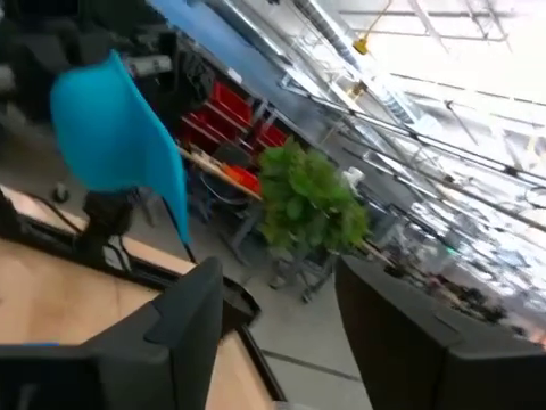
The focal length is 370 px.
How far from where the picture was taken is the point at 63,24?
233mm

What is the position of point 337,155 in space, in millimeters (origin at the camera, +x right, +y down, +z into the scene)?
(927, -724, 5512)

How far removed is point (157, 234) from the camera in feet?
10.361

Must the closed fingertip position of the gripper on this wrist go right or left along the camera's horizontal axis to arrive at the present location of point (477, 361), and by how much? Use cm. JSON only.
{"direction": "right", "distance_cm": 2.7}

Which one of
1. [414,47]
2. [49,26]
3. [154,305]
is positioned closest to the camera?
[154,305]

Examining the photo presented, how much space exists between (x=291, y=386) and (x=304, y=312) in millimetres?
1392

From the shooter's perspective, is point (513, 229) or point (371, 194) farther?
point (371, 194)

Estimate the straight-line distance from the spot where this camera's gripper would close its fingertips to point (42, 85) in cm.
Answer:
21.0

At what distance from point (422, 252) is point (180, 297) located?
5.608m

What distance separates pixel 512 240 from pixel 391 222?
1.420 m

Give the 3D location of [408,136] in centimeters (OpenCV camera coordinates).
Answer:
(185.8, -94.8, 525.4)

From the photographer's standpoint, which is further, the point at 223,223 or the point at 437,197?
the point at 437,197

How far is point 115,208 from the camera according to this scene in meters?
0.620

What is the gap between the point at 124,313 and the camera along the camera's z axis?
0.603m

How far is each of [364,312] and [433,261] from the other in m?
5.556

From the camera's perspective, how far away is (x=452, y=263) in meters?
5.084

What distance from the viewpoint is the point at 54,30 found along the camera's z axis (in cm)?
22.7

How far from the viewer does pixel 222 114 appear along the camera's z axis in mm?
4176

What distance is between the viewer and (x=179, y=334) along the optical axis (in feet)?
0.200

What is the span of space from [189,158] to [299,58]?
242.9cm

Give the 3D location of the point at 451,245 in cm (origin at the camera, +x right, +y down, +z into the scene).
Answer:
(238.5, 54.5, 516.6)

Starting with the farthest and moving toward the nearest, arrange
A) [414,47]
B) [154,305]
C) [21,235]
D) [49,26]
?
[414,47], [21,235], [49,26], [154,305]

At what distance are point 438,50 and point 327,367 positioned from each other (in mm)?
3252

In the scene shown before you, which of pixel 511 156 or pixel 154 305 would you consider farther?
pixel 511 156

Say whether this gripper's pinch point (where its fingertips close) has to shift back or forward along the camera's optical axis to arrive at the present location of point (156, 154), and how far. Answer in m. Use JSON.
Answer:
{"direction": "forward", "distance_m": 0.046}

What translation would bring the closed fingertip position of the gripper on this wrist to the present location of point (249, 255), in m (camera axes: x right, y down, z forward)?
(-0.272, 0.552, 4.058)

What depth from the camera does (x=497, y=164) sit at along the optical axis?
166.83 inches
